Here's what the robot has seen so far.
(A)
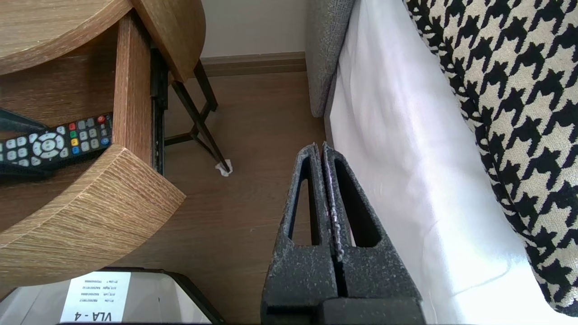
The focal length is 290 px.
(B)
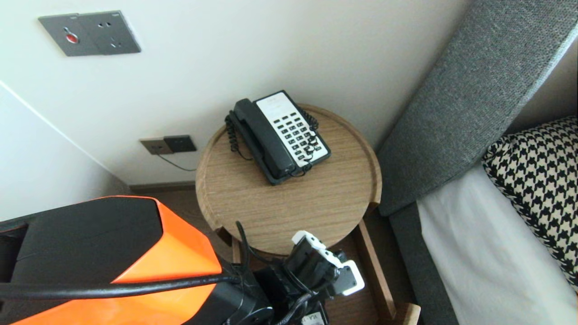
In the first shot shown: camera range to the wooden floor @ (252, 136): 93cm
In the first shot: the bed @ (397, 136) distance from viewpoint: 29cm
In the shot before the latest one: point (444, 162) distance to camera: 25cm
